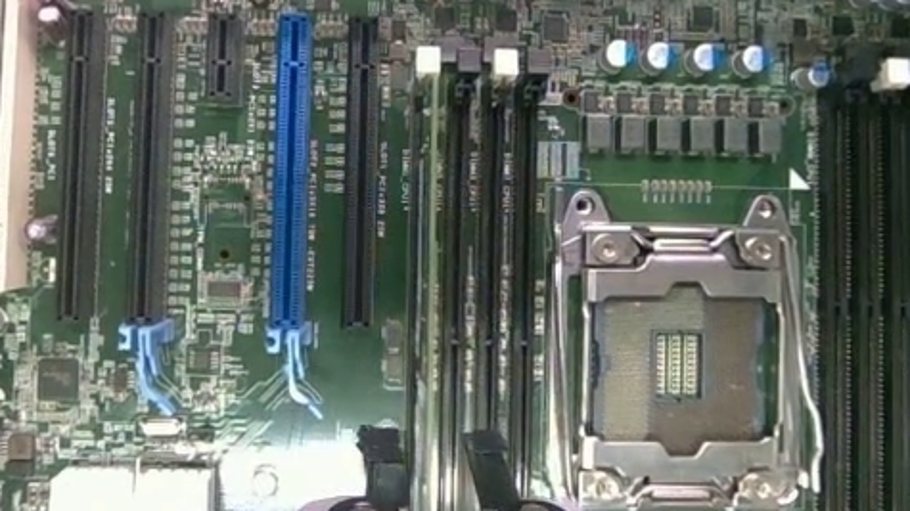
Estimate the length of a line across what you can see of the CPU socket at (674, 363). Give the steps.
Actual size: about 8.0 cm
Edges: (546, 360), (805, 368)
Size in the image = sqrt((805 - 546)^2 + (368 - 360)^2) = 259 px
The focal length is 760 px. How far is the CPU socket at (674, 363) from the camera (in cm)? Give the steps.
Depth = focal length * actual size / size in the image = 760 * 8.0 / 259 = 23.5 cm
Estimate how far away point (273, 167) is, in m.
0.224
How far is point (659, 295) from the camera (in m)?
0.225
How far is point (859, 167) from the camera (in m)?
0.229
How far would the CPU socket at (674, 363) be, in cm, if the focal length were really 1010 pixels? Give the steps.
Depth = focal length * actual size / size in the image = 1010 * 8.0 / 259 = 31.2 cm
